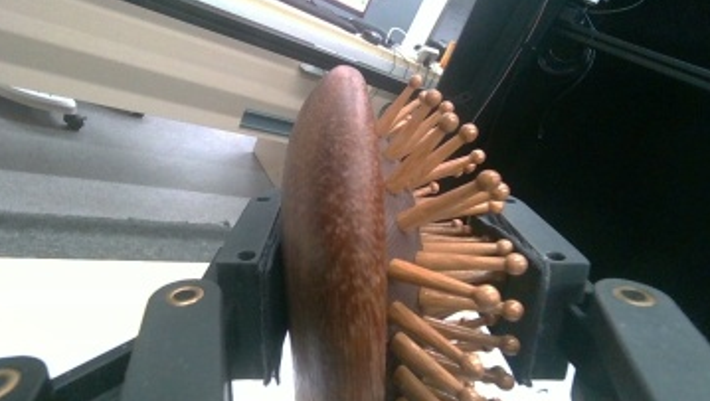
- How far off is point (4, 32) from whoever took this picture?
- Maybe 96 cm.
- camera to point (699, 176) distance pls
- Close to 102 cm.
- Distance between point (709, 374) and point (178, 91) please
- Somewhere around 134 cm.
